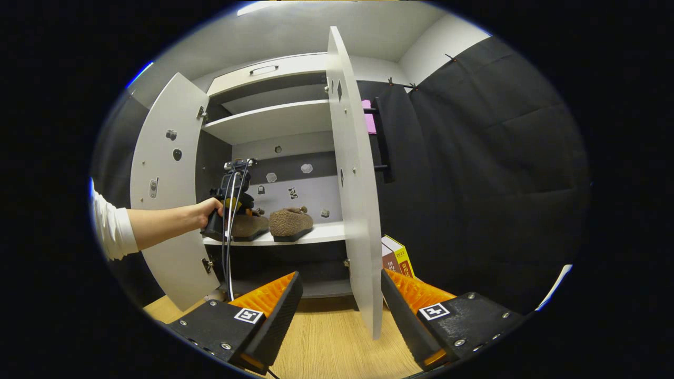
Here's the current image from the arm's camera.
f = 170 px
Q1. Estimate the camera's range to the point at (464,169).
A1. about 0.697 meters

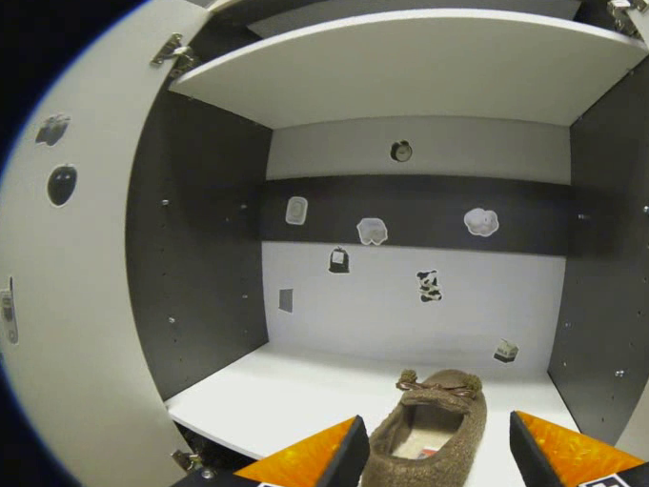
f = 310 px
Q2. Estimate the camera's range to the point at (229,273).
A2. about 0.473 meters

